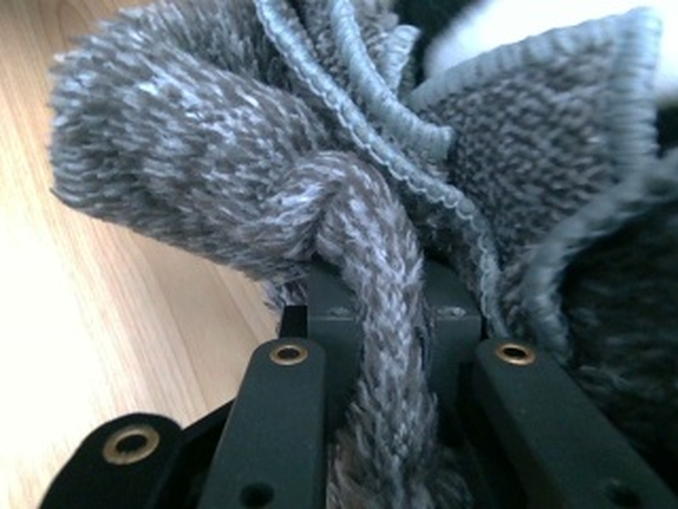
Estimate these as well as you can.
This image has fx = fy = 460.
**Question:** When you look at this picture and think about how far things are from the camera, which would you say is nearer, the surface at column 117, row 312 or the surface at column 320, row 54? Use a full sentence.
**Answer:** The nearer to the camera, of the surface at column 117, row 312 and the surface at column 320, row 54, is the surface at column 320, row 54.

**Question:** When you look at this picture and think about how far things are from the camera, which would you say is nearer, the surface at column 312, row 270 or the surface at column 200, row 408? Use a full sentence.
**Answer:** The nearer to the camera, of the surface at column 312, row 270 and the surface at column 200, row 408, is the surface at column 312, row 270.

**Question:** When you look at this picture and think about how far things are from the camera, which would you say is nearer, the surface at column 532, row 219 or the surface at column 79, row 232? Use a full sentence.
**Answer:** The nearer to the camera, of the surface at column 532, row 219 and the surface at column 79, row 232, is the surface at column 532, row 219.

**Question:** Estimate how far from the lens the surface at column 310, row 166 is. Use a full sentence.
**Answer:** From the viewpoint of this photo, the surface at column 310, row 166 is 9.4 cm away.

